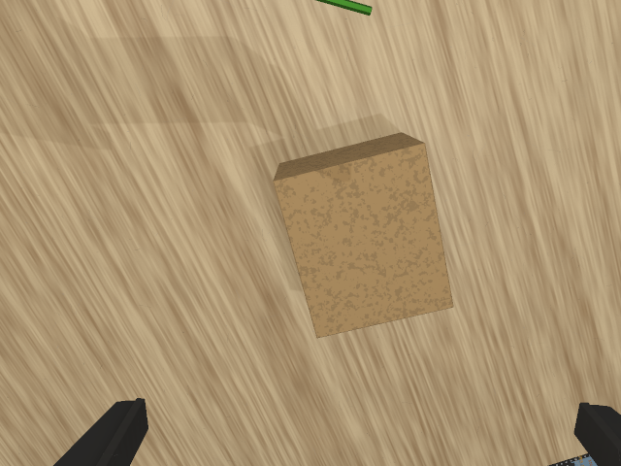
**Question:** Is the spot at (537, 109) further back in the scene than the box @ (365, 233)? Write 1 for yes and 0 for no.
**Answer:** 1

**Question:** Depth to the spot at (287, 21), please. Answer in inches. Roughly is fine. Number only.
**Answer:** 13

**Question:** From where this photo was taken, how far away is the spot at (292, 134)? Answer in inches. Roughly is fine. Number only.
**Answer:** 14

**Question:** please estimate depth for the spot at (584, 109)
Answer in inches. Roughly is fine. Number only.
**Answer:** 13

